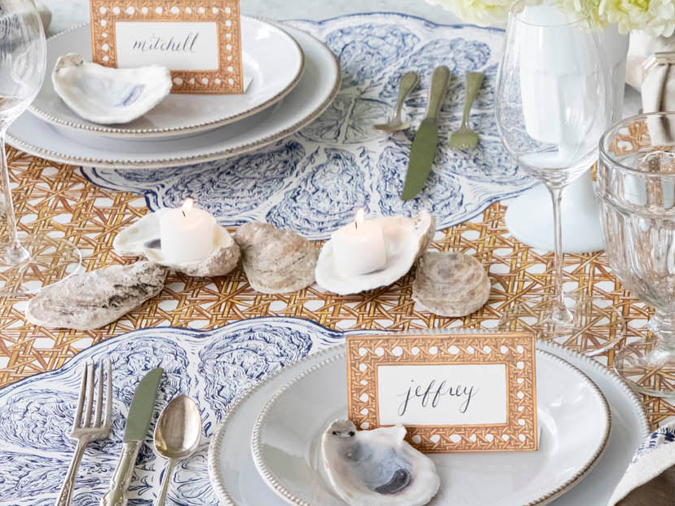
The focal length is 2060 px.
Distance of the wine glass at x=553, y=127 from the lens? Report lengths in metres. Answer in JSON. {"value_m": 1.33}
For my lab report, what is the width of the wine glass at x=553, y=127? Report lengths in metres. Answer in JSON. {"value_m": 0.07}
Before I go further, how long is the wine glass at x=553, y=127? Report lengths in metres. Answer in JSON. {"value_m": 0.22}
